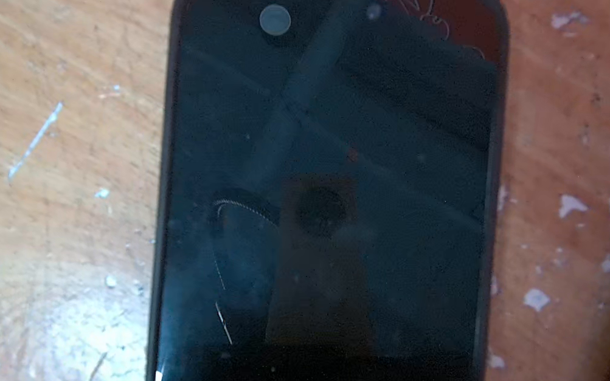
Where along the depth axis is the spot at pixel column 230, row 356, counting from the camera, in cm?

about 8.8 centimeters

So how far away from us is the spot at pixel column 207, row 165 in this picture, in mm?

about 91 millimeters

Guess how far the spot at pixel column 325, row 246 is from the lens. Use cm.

about 9.0 centimeters

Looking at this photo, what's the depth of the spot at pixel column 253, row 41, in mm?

about 92 millimeters

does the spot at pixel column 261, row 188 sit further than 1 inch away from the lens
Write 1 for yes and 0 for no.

1

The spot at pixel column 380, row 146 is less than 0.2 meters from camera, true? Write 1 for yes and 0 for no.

1

